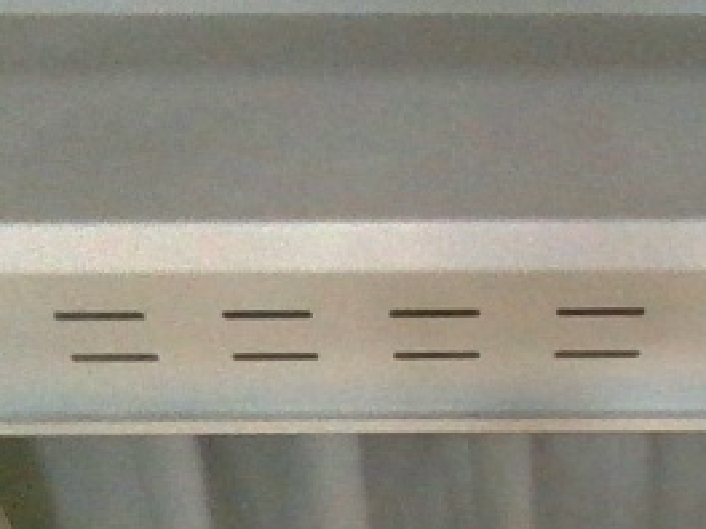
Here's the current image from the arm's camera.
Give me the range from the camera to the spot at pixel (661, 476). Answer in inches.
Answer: I'd say 28.0 in.
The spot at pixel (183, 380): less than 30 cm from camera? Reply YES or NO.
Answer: NO
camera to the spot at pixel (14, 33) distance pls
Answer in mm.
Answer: Roughly 588 mm.
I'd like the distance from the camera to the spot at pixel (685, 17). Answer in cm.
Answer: That's 58.0 cm.
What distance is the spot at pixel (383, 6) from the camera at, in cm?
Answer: 59.8 cm.
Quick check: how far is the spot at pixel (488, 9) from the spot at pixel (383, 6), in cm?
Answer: I get 5.6 cm.
